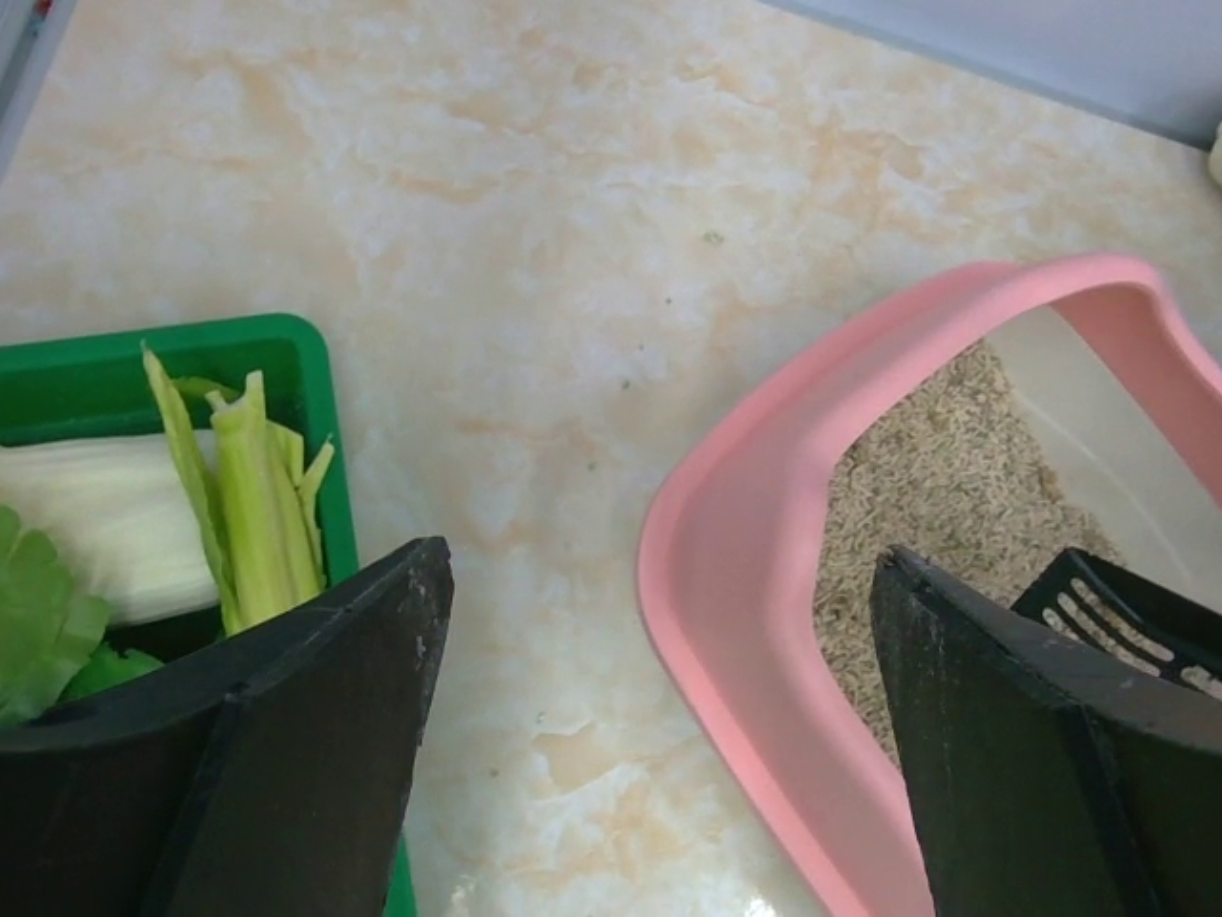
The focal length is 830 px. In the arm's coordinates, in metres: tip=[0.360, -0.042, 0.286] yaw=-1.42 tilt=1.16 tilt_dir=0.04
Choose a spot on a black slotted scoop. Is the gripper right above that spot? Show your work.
Black slotted scoop: at (1096, 602)
Where the gripper would land: (525, 645)
Error right in the image ≈ 0.250 m
Error up in the image ≈ 0.018 m
Image right, in the arm's axes = (cos(yaw), sin(yaw)) = (cos(-1.42), sin(-1.42)) = (0.150, -0.989)
Image up, in the arm's axes = (-sin(yaw), cos(yaw)) = (0.989, 0.150)
Move = error right · image right + error up · image up = 0.250 · (0.150, -0.989) + 0.018 · (0.989, 0.150) = (0.055, -0.245) m
New position = tip + move = (0.360, -0.042) + (0.055, -0.245) = (0.415, -0.287) m
Distance to move = √(0.055² + (-0.245)²) = 0.251 m
Lined up (within 0.02 m)? 0.251 ≥ 0.02, so no
